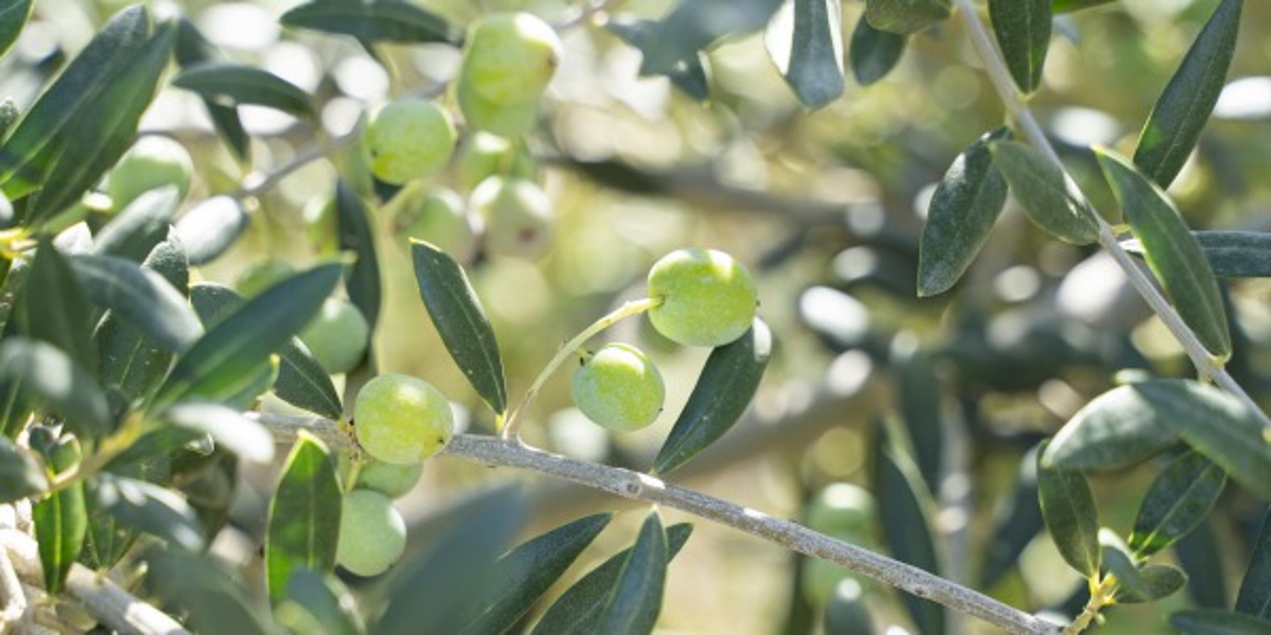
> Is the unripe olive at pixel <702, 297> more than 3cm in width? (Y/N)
N.
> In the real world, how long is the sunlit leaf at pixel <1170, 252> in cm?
4.4
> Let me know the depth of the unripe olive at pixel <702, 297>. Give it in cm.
47.3
